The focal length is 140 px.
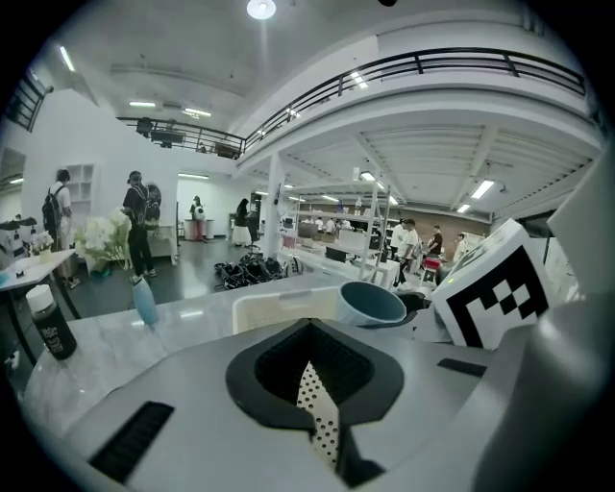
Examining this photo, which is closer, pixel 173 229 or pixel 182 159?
pixel 173 229

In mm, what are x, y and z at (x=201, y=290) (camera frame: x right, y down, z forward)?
(-1420, 561, 1665)

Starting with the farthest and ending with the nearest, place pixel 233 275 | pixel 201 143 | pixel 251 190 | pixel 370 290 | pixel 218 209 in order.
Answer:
pixel 251 190 > pixel 218 209 > pixel 201 143 > pixel 233 275 > pixel 370 290

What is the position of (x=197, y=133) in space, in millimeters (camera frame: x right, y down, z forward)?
(-3210, -3407, 2967)

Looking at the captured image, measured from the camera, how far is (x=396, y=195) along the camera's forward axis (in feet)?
14.077

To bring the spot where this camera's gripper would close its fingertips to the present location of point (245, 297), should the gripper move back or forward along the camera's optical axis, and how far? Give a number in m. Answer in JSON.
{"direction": "forward", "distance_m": 0.139}

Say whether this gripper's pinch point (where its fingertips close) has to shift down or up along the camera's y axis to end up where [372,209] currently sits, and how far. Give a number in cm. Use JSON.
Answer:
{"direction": "up", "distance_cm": 47.6}

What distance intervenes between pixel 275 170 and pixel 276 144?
0.590 m

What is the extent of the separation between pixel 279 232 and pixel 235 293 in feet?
8.039

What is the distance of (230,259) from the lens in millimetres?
2973

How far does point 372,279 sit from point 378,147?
240.5 cm

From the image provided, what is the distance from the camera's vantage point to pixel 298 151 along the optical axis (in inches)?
112.79

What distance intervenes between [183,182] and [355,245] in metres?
5.101

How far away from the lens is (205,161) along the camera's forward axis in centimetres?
332.8

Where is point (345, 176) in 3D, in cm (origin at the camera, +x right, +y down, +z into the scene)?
(116.8, -221.7, 407.6)

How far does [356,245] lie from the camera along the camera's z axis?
67.99 inches

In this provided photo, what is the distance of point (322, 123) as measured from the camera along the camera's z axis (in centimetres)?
175.5

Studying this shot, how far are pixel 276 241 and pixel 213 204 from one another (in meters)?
3.079

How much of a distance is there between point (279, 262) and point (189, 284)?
1603mm

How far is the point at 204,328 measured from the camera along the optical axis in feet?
1.003

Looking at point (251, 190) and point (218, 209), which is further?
point (251, 190)

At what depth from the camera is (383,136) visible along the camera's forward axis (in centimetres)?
188.1

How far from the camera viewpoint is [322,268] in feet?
7.508

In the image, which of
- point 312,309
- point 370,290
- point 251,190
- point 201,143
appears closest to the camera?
point 370,290

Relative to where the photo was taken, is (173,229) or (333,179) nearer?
(173,229)

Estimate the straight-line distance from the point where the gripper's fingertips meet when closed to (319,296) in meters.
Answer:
0.214

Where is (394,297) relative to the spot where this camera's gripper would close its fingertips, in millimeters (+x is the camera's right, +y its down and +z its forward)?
(103, 8, 53)
